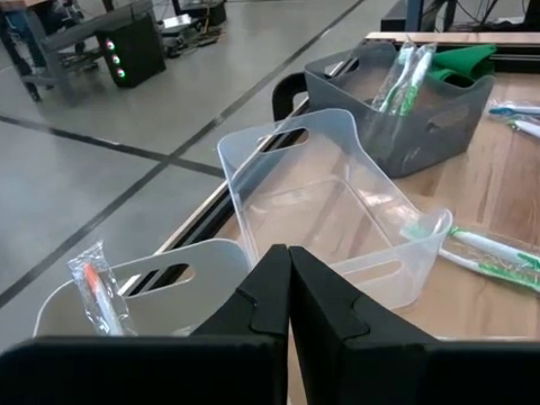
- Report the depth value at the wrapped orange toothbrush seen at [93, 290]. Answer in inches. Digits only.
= 9.1
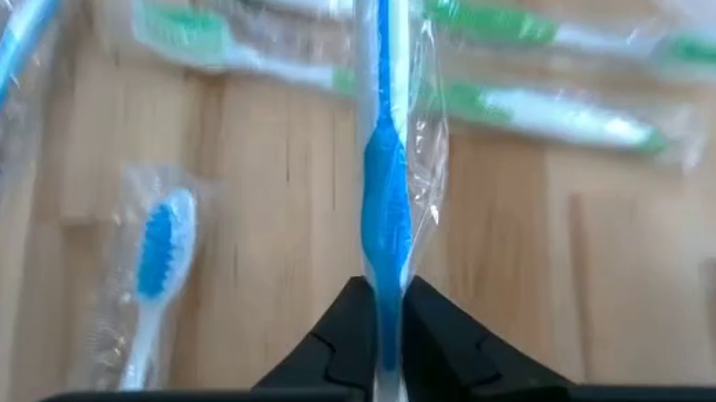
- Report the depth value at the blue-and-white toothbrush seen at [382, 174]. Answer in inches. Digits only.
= 3.9
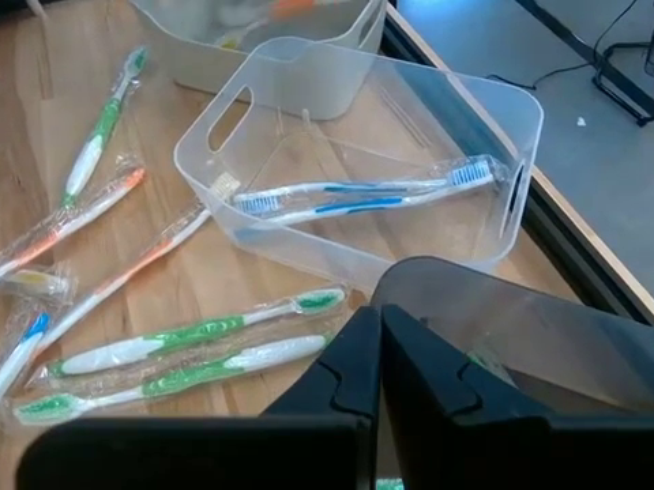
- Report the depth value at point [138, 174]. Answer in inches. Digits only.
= 14.0
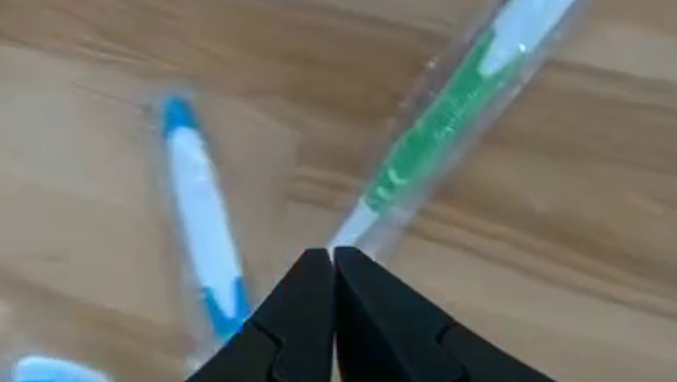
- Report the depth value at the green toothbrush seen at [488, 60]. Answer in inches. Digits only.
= 6.5
